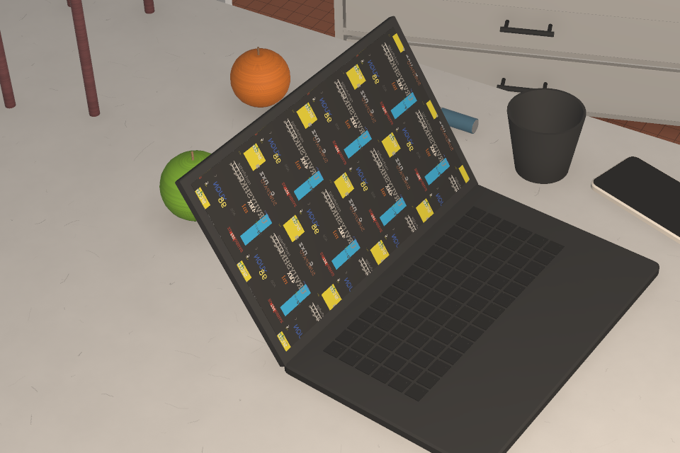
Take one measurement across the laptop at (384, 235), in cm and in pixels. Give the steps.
Physical span ≈ 38.2 cm
Endpoints: (258, 117), (554, 395)
Apparent span = √((554 - 258)² + (395 - 117)²) = 406 px
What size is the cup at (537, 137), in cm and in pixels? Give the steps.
Physical span ≈ 10.4 cm
Endpoints: (525, 179), (553, 89)
Apparent span = √((553 - 525)² + (179 - 89)²) = 94 px
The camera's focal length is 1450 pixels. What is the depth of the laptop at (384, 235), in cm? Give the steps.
Depth = focal length · physical span / apparent span = 1450 · 38.2 / 406 = 136.4 cm
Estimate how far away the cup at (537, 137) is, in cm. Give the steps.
Depth = focal length · physical span / apparent span = 1450 · 10.4 / 94 = 160.4 cm
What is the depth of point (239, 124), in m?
1.680
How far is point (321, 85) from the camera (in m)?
1.433
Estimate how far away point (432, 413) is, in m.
1.321
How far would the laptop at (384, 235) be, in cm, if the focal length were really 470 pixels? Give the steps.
Depth = focal length · physical span / apparent span = 470 · 38.2 / 406 = 44.2 cm
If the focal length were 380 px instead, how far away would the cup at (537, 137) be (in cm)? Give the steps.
Depth = focal length · physical span / apparent span = 380 · 10.4 / 94 = 42.0 cm
